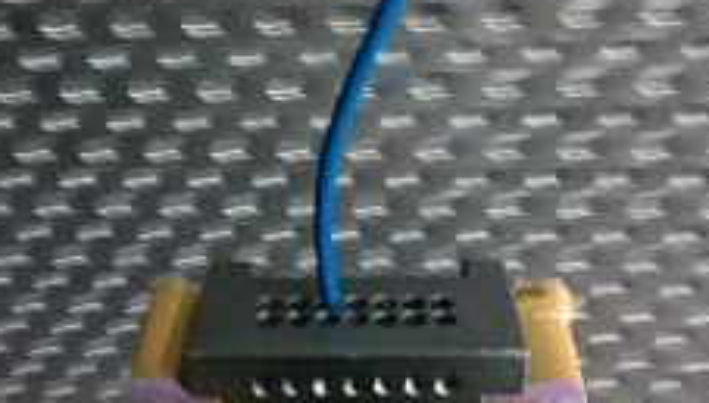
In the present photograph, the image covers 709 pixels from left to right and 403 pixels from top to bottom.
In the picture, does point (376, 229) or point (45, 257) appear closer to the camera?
point (376, 229)

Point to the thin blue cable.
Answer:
(326, 213)

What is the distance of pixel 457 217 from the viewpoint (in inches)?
11.07

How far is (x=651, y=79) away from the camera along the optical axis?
25.0 cm

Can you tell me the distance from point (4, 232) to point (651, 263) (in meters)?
0.203

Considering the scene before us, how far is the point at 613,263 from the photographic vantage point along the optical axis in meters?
0.285

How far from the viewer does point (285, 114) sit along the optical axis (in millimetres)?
267

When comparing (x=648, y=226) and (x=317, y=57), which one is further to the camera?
(x=648, y=226)

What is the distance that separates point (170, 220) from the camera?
0.295 m

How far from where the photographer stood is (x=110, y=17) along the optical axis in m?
0.255

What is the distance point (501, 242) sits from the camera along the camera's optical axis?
286 millimetres

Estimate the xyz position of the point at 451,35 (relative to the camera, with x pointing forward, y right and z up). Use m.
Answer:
(0.248, 0.026, 0.044)

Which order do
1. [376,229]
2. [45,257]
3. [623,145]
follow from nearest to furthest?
[623,145] < [376,229] < [45,257]

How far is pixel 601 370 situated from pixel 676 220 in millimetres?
63

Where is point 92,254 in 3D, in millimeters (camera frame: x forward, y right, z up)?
(306, -85, -17)

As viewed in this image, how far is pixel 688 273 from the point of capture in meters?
0.284

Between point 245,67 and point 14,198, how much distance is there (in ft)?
0.300

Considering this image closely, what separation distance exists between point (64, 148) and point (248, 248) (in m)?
0.064
